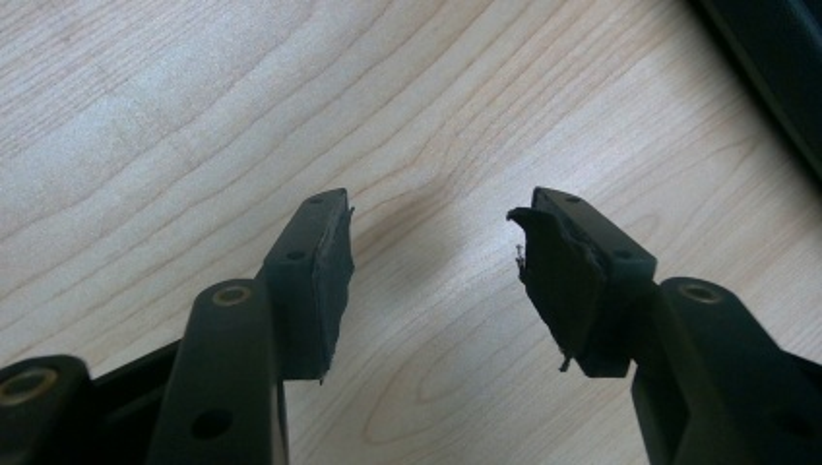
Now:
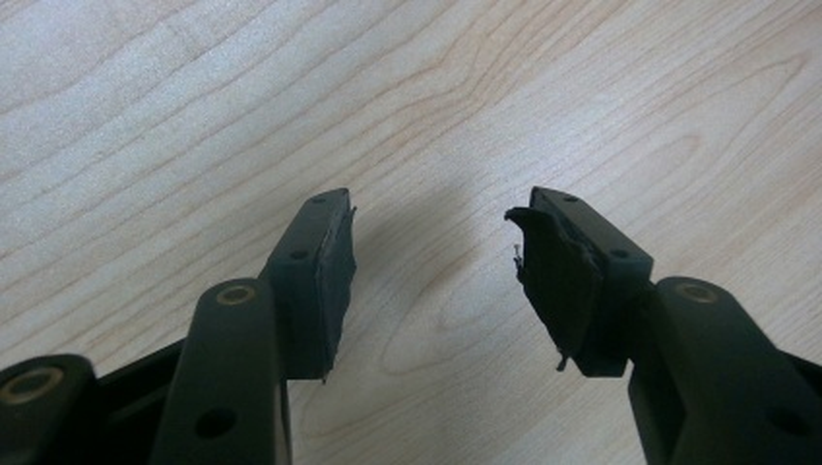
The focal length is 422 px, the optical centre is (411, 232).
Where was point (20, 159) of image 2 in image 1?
[41, 263]
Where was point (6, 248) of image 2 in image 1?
[28, 341]
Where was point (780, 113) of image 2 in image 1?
[736, 190]
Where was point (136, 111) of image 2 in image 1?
[141, 216]
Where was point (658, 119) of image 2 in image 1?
[619, 201]
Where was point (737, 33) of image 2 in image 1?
[692, 120]
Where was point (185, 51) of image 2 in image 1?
[184, 162]
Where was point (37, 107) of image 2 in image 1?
[56, 217]
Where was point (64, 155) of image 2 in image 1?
[79, 258]
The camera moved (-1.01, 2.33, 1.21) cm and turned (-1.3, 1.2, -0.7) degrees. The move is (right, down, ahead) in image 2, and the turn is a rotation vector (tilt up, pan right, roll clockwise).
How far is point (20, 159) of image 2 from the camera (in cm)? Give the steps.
Same point in image 1: (41, 263)
Lens distortion: small
With the camera's turn undone = (41, 263) rotated by (1.3, -1.2, 0.7) degrees = (25, 249)
Disparity in y = 249 - 159 = 90 px
Pixels from centre = 249 - 232 = 17 px
Depth = (focal length × move down - pixels from centre × move ahead) / disparity = (422 × 2.33 - 17 × 1.21) / 90 = (983.26 - 20.57) / 90 = 962.69 / 90 = 10.7 cm
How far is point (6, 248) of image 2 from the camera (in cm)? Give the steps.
Same point in image 1: (28, 341)
Lens distortion: small
With the camera's turn undone = (28, 341) rotated by (1.3, -1.2, 0.7) degrees = (12, 328)
Disparity in y = 328 - 248 = 80 px
Pixels from centre = 328 - 232 = 96 px
Depth = (focal length × move down - pixels from centre × move ahead) / disparity = (422 × 2.33 - 96 × 1.21) / 80 = (983.26 - 116.16) / 80 = 867.1 / 80 = 10.8 cm
